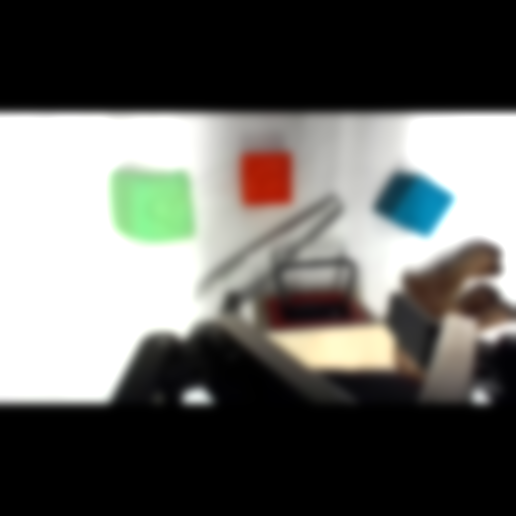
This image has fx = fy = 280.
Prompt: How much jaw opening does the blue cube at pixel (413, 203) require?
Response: 7.5 centimetres

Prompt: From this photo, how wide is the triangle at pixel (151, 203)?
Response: 9.3 centimetres

